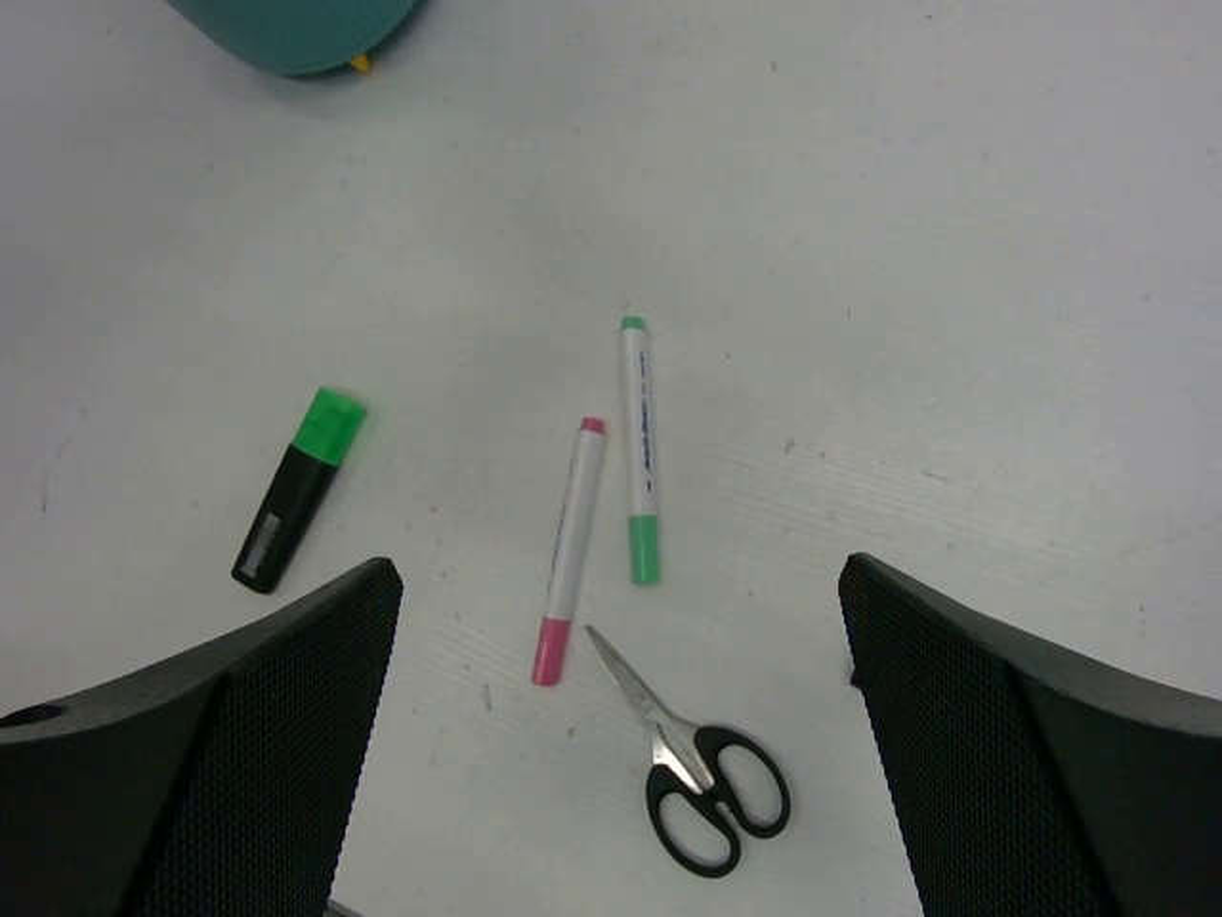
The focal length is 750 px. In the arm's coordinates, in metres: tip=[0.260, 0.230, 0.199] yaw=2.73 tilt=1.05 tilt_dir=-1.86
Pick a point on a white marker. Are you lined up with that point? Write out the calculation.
White marker: at (592, 438)
Where the gripper would land if lowered vertically: (719, 579)
Error right in the image ≈ -0.056 m
Error up in the image ≈ 0.065 m
Image right, in the arm's axes = (cos(yaw), sin(yaw)) = (cos(2.73), sin(2.73)) = (-0.916, 0.400)
Image up, in the arm's axes = (-sin(yaw), cos(yaw)) = (-0.400, -0.916)
Move = error right × image right + error up × image up = -0.056 × (-0.916, 0.400) + 0.065 × (-0.400, -0.916) = (0.025, -0.082) m
Goal = tip + move = (0.260, 0.230) + (0.025, -0.082) = (0.285, 0.148) m
Length of the move = √(0.025² + (-0.082)²) = 0.086 m
Lined up (within 0.02 m)? 0.086 ≥ 0.02, so no
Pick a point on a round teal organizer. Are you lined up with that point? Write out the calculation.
Round teal organizer: at (281, 37)
Where the gripper would land if lowered vertically: (719, 579)
Error right in the image ≈ -0.203 m
Error up in the image ≈ 0.264 m
Image right, in the arm's axes = (cos(yaw), sin(yaw)) = (cos(2.73), sin(2.73)) = (-0.916, 0.400)
Image up, in the arm's axes = (-sin(yaw), cos(yaw)) = (-0.400, -0.916)
Move = error right × image right + error up × image up = -0.203 × (-0.916, 0.400) + 0.264 × (-0.400, -0.916) = (0.080, -0.323) m
Goal = tip + move = (0.260, 0.230) + (0.080, -0.323) = (0.340, -0.093) m
Length of the move = √(0.080² + (-0.323)²) = 0.333 m
Lined up (within 0.02 m)? 0.333 ≥ 0.02, so no
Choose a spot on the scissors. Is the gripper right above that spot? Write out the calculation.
Scissors: at (684, 768)
Where the gripper would land if lowered vertically: (719, 579)
Error right in the image ≈ -0.016 m
Error up in the image ≈ -0.081 m
Image right, in the arm's axes = (cos(yaw), sin(yaw)) = (cos(2.73), sin(2.73)) = (-0.916, 0.400)
Image up, in the arm's axes = (-sin(yaw), cos(yaw)) = (-0.400, -0.916)
Move = error right × image right + error up × image up = -0.016 × (-0.916, 0.400) + (-0.081) × (-0.400, -0.916) = (0.047, 0.068) m
Goal = tip + move = (0.260, 0.230) + (0.047, 0.068) = (0.307, 0.298) m
Length of the move = √(0.047² + 0.068²) = 0.083 m
Lined up (within 0.02 m)? 0.083 ≥ 0.02, so no
